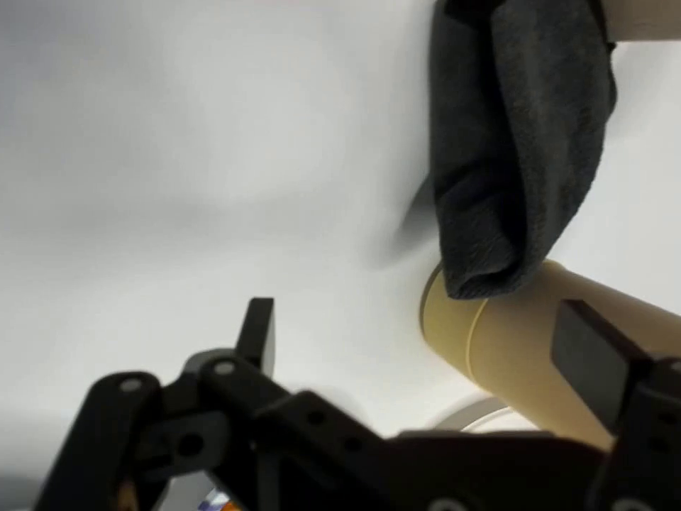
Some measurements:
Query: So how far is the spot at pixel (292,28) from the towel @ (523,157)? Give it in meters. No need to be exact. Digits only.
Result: 0.14
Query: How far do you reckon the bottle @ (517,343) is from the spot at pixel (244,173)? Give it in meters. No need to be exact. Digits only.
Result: 0.17
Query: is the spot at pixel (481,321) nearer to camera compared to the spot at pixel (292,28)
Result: No
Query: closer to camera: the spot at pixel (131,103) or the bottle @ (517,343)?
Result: spot at pixel (131,103)
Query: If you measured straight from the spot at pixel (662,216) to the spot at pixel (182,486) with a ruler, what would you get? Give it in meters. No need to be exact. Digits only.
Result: 0.45
